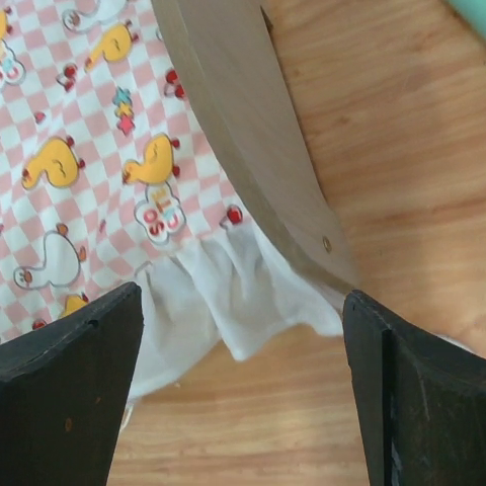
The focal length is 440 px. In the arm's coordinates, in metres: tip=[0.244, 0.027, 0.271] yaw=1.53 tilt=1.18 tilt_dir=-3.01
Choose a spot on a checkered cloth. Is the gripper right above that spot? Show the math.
Checkered cloth: at (44, 174)
Where the gripper would land: (371, 332)
Gap right in the picture ≈ -0.204 m
Gap up in the picture ≈ 0.114 m
Picture right, in the arm's axes = (cos(yaw), sin(yaw)) = (cos(1.53), sin(1.53)) = (0.041, 0.999)
Picture up, in the arm's axes = (-sin(yaw), cos(yaw)) = (-0.999, 0.041)
Move = gap right × picture right + gap up × picture up = -0.204 × (0.041, 0.999) + 0.114 × (-0.999, 0.041) = (-0.122, -0.199) m
Goal = tip + move = (0.244, 0.027) + (-0.122, -0.199) = (0.122, -0.172) m
Distance to move = √((-0.122)² + (-0.199)²) = 0.233 m
Lined up (within 0.02 m)? 0.233 ≥ 0.02, so no
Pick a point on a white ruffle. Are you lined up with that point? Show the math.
White ruffle: at (226, 293)
Where the gripper would land: (371, 332)
Gap right in the picture ≈ -0.070 m
Gap up in the picture ≈ 0.021 m
Picture right, in the arm's axes = (cos(yaw), sin(yaw)) = (cos(1.53), sin(1.53)) = (0.041, 0.999)
Picture up, in the arm's axes = (-sin(yaw), cos(yaw)) = (-0.999, 0.041)
Move = gap right × picture right + gap up × picture up = -0.070 × (0.041, 0.999) + 0.021 × (-0.999, 0.041) = (-0.024, -0.069) m
Goal = tip + move = (0.244, 0.027) + (-0.024, -0.069) = (0.220, -0.042) m
Distance to move = √((-0.024)² + (-0.069)²) = 0.073 m
Lined up (within 0.02 m)? 0.073 ≥ 0.02, so no
